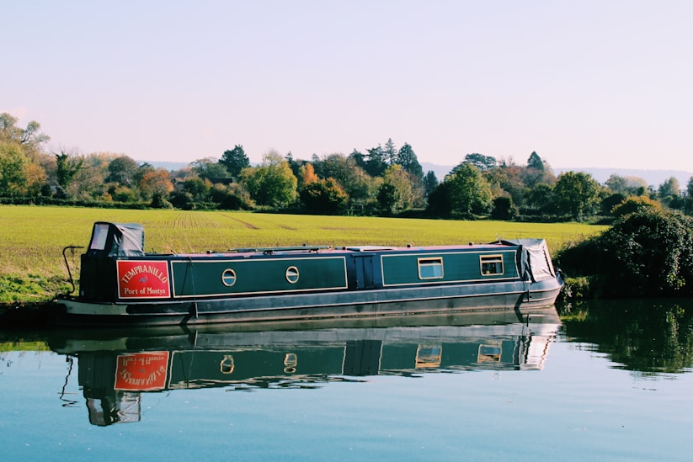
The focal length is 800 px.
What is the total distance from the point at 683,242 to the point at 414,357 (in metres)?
14.3

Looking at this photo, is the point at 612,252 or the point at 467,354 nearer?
the point at 467,354

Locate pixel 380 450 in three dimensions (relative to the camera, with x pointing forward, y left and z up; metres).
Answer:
(9.20, -0.39, -2.53)

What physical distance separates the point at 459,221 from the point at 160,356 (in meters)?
56.0

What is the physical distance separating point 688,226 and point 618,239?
2506mm

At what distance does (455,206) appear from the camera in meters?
78.1

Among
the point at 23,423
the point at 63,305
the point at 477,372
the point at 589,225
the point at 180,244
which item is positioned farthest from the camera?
the point at 589,225

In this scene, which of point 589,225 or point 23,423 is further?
point 589,225

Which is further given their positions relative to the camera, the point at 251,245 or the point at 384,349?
the point at 251,245

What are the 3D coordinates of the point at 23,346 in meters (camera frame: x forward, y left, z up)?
(14.67, 6.00, -2.15)

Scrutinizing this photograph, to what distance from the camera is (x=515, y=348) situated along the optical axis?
15.9 metres

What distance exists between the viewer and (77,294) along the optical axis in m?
18.2

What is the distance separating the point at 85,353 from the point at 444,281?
9.12 meters

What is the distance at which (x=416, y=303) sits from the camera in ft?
63.1

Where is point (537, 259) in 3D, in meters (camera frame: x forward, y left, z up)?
(21.46, -5.11, -0.76)

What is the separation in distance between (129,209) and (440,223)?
90.3 feet

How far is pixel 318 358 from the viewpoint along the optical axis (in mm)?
14348

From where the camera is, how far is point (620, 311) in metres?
21.9

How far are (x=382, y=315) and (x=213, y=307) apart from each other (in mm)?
4144

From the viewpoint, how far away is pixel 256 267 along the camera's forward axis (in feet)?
58.3

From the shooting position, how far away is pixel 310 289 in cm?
1816

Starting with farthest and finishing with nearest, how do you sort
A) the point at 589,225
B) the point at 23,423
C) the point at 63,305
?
1. the point at 589,225
2. the point at 63,305
3. the point at 23,423

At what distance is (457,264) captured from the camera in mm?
20054
